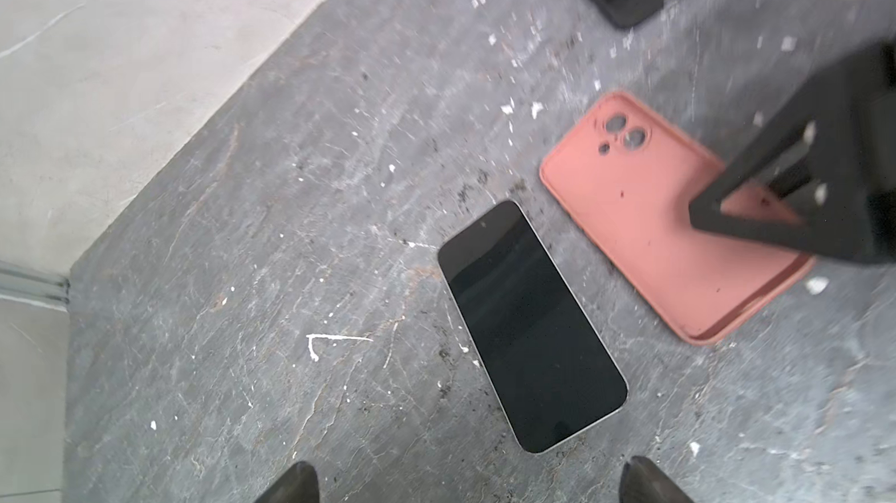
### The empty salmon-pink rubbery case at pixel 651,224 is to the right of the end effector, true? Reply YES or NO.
YES

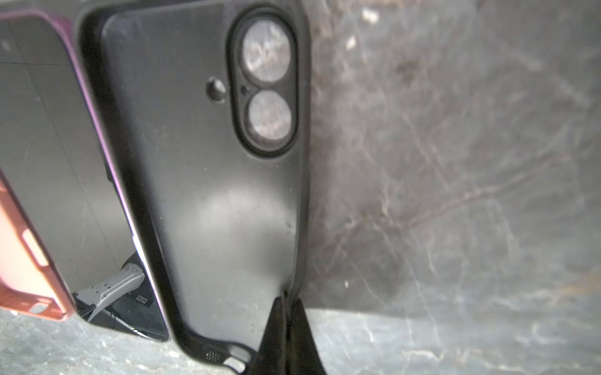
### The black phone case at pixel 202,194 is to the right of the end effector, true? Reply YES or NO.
NO

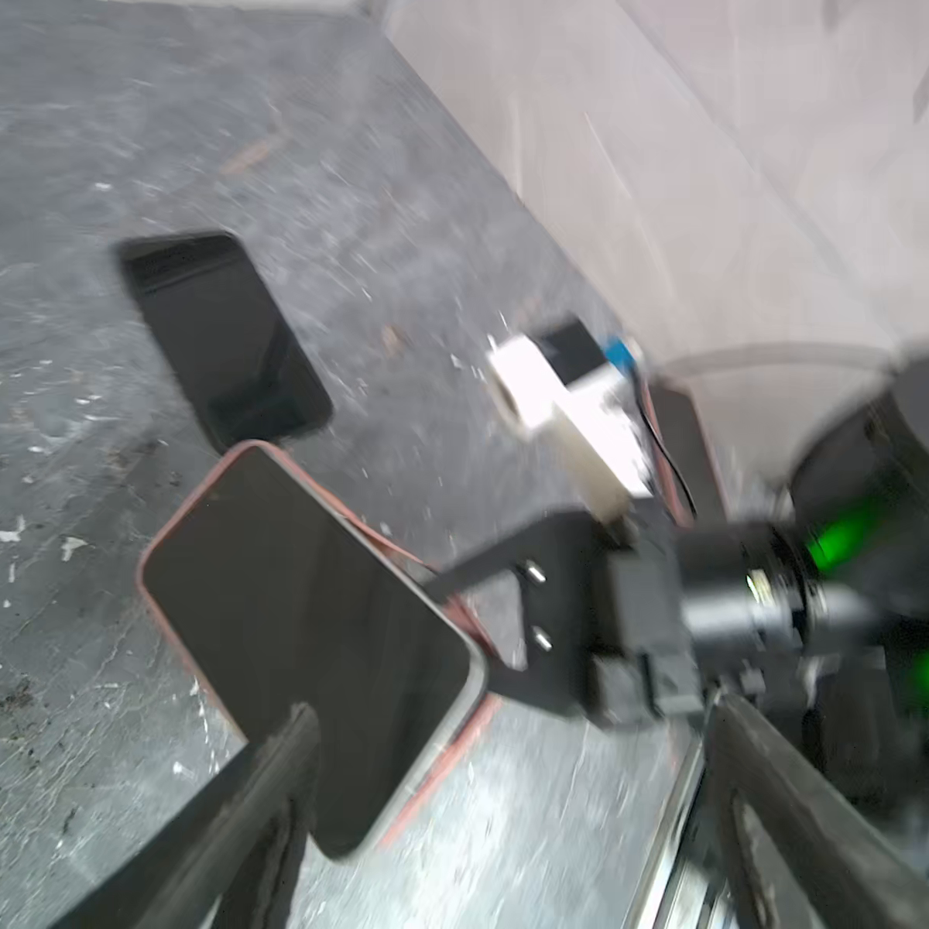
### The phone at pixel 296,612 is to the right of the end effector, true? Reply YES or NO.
NO

